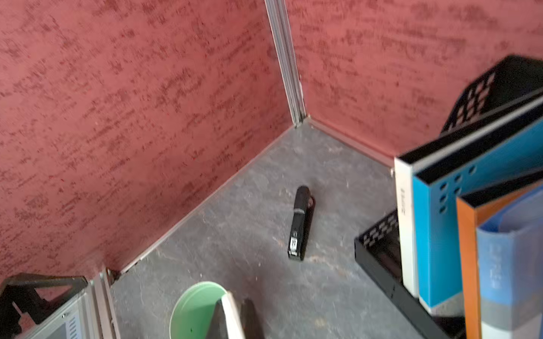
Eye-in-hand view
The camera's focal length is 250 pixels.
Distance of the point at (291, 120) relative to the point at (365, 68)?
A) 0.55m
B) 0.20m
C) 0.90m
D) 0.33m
D) 0.33m

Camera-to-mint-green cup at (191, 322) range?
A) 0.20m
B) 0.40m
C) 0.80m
B) 0.40m

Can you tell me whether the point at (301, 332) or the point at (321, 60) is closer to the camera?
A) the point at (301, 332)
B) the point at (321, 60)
A) the point at (301, 332)

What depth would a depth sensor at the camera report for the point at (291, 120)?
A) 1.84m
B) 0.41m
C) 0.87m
C) 0.87m

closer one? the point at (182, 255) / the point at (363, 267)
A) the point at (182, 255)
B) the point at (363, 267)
B) the point at (363, 267)

